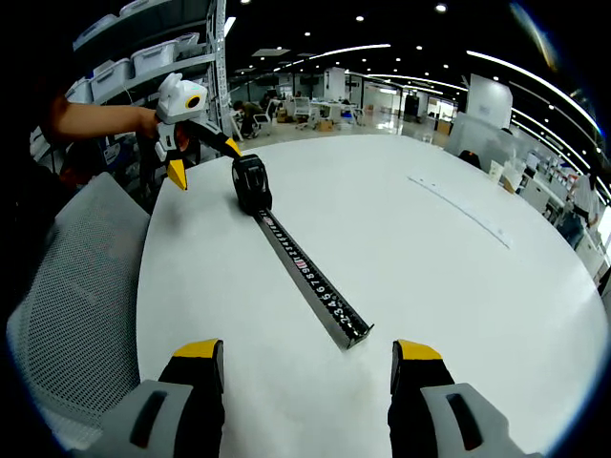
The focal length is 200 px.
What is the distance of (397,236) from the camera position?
272mm

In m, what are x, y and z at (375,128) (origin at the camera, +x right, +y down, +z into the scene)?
(1.660, -2.839, 4.190)

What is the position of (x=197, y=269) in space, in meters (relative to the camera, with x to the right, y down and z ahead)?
(-0.141, 0.033, 0.229)

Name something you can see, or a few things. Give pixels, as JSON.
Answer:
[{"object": "grey mesh chair", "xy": [77, 277]}]

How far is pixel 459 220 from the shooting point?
12.07 inches

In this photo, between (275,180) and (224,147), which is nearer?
(224,147)

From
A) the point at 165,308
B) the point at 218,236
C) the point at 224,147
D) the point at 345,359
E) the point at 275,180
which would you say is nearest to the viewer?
the point at 345,359

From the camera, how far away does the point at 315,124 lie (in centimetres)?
415.7

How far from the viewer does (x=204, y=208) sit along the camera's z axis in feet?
1.114

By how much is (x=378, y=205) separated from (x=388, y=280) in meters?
0.161

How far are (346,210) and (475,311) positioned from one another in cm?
24.5

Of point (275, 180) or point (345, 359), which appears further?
point (275, 180)

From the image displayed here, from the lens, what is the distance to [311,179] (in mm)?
405

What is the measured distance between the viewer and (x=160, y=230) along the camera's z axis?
11.68 inches

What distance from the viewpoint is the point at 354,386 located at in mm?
133

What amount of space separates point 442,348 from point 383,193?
11.81 inches

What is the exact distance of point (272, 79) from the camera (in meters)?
4.289

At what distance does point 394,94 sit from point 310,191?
6145mm
